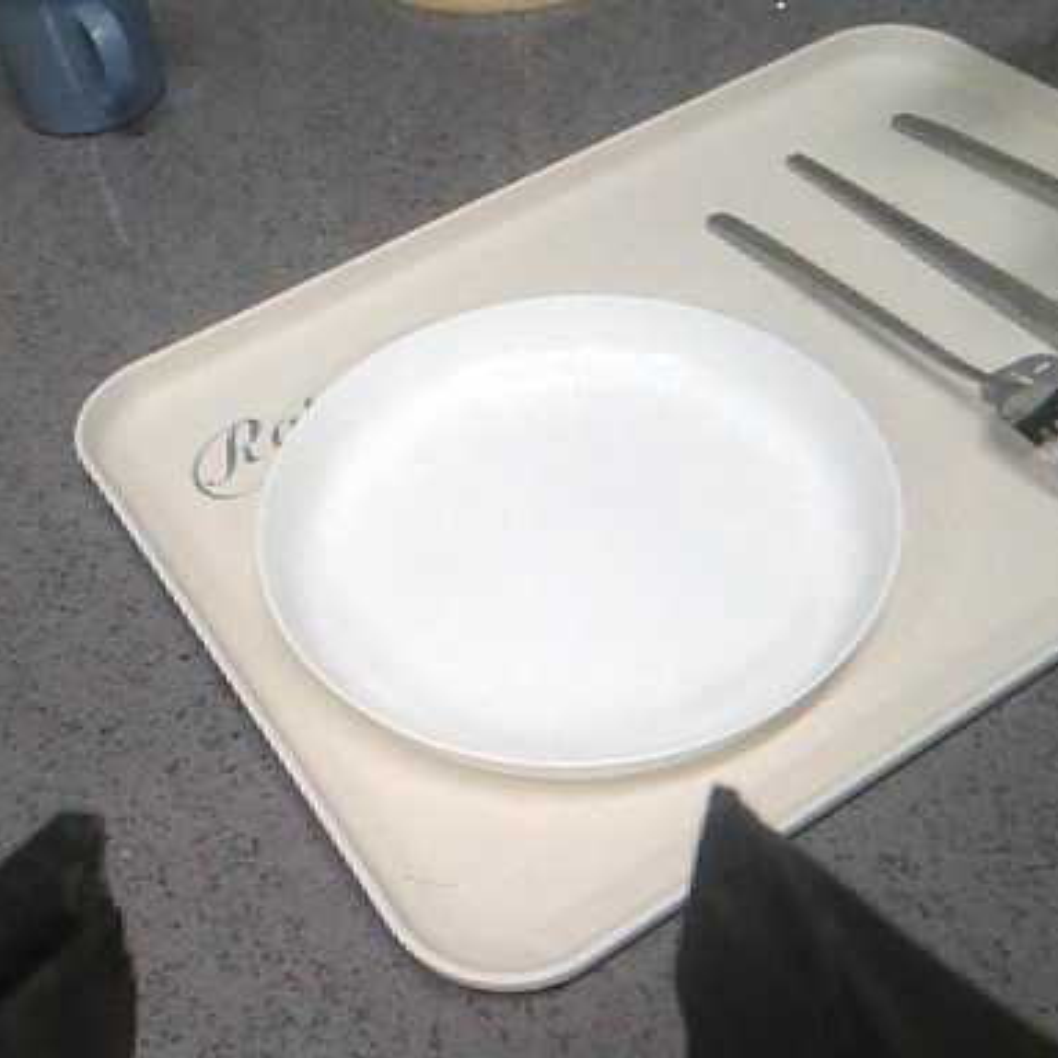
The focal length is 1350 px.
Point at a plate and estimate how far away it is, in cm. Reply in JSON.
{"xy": [584, 531], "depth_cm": 40.7}
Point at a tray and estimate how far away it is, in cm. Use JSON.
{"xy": [504, 877], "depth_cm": 34.0}
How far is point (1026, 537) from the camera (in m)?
0.39
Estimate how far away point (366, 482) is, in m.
0.43
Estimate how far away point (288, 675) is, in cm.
38.7
